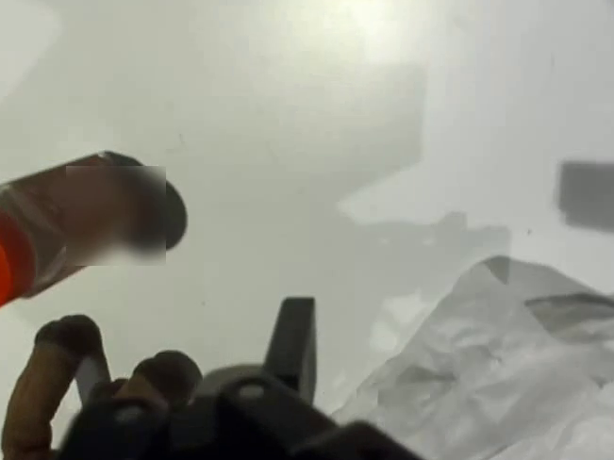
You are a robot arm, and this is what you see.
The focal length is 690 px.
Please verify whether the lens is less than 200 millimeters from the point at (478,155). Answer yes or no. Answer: no
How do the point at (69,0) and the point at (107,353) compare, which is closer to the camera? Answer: point at (69,0)
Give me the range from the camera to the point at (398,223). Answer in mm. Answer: 351
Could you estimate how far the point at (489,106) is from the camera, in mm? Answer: 319
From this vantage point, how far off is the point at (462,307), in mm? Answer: 319
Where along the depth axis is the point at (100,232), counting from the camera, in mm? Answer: 349
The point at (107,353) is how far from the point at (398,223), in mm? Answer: 205
